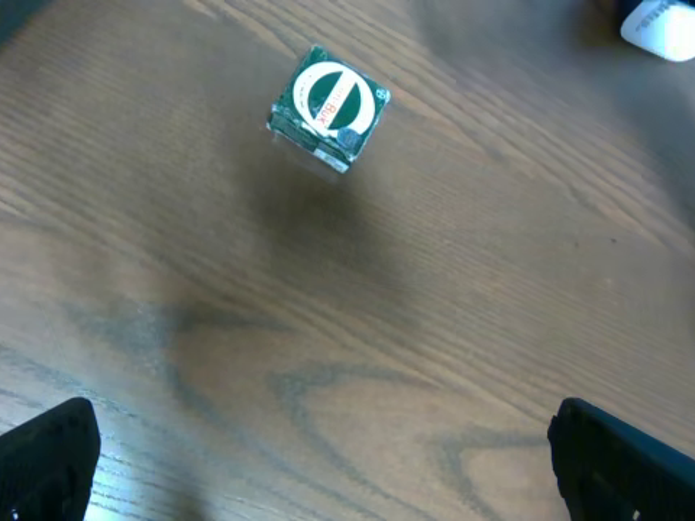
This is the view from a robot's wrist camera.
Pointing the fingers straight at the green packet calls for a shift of 0.2 inches right and 1.1 inches up.
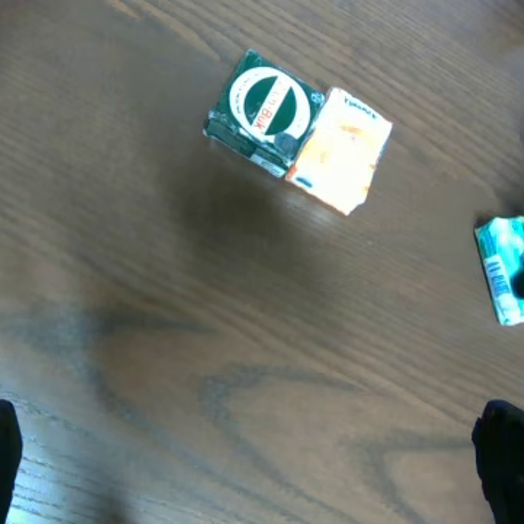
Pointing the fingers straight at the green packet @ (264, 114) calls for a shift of 0.5 inches right and 1.0 inches up.
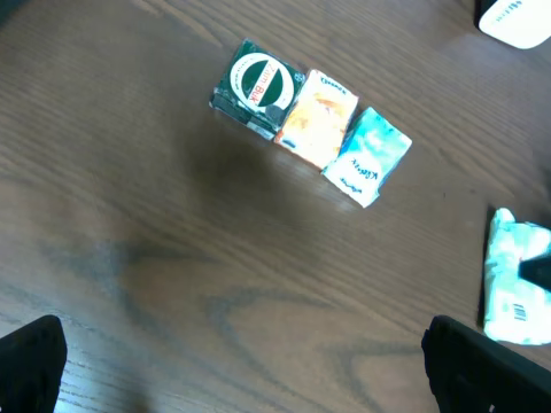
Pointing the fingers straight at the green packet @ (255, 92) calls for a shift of 0.5 inches right and 0.9 inches up.
